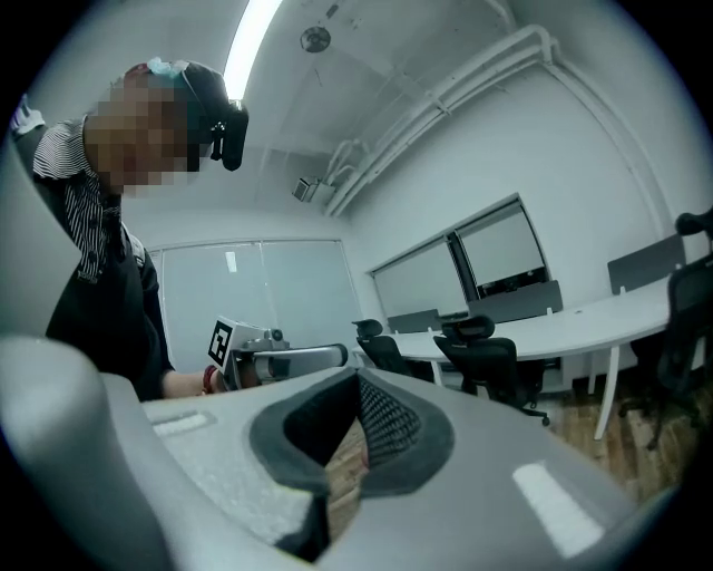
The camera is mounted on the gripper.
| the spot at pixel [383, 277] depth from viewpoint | 101.1 in. |
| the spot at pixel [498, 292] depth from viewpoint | 54.9 in. |
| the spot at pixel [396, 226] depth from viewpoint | 82.1 in. |
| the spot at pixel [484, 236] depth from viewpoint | 56.5 in. |
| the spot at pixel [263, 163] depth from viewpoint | 58.8 in. |
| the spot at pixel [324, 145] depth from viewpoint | 83.3 in. |
